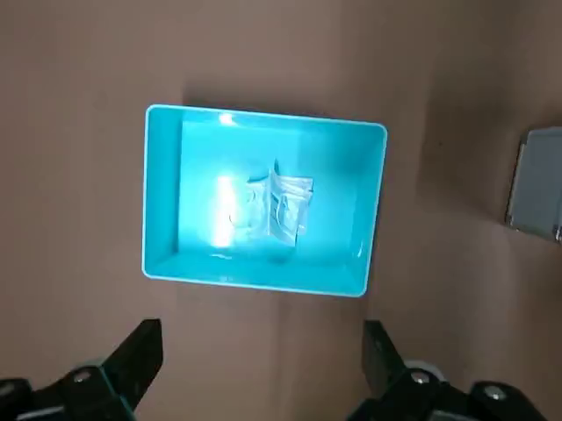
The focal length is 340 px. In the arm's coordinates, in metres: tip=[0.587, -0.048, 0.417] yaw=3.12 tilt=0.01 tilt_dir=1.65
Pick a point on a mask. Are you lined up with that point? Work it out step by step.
Mask: pixel (271, 205)
Spot straight below the gripper: (281, 211)
Gap right in the image ~ -0.016 m
Gap up in the image ~ 0.011 m
Image right, in the arm's axes = (cos(yaw), sin(yaw)) = (cos(3.12), sin(3.12)) = (-1.000, 0.022)
Image up, in the arm's axes = (-sin(yaw), cos(yaw)) = (-0.022, -1.000)
Move = gap right * image right + gap up * image up = -0.016 * (-1.000, 0.022) + 0.011 * (-0.022, -1.000) = (0.016, -0.011) m
New position = tip + move = (0.587, -0.048) + (0.016, -0.011) = (0.603, -0.059) m
Length of the move = sqrt(0.016**2 + (-0.011)**2) = 0.019 m
Lined up (within 0.02 m)? 0.019 < 0.02, so yes
